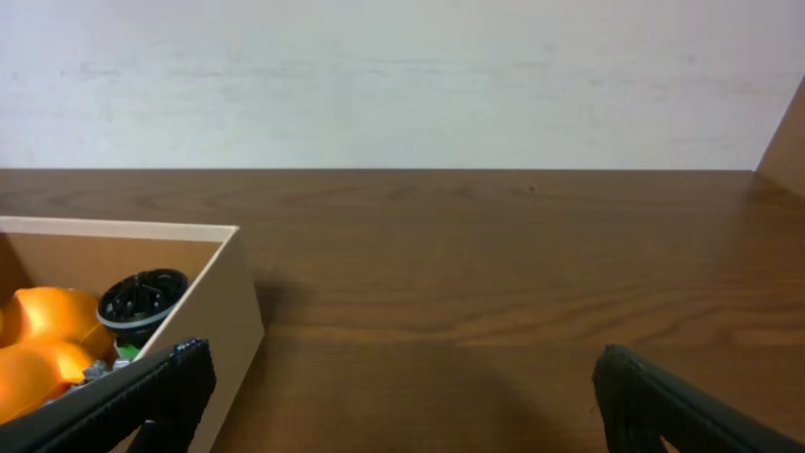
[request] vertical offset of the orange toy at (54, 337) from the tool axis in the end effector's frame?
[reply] down: 0.094 metres
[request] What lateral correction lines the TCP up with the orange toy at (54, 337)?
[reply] left: 0.211 metres
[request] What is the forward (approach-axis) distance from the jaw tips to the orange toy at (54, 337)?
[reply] 0.122 metres
